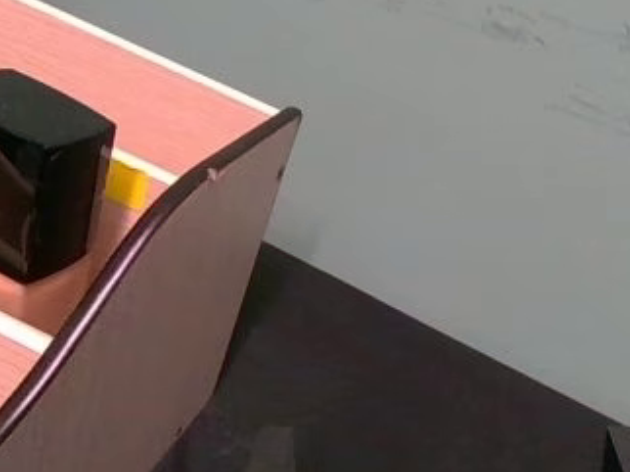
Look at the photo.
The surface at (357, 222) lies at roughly 44.4 cm from the camera.
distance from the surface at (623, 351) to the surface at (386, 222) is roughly 14.9 cm
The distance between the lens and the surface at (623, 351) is 40.5 cm.
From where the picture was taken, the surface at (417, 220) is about 42.8 cm away.
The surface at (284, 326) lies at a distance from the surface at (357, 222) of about 8.2 cm.
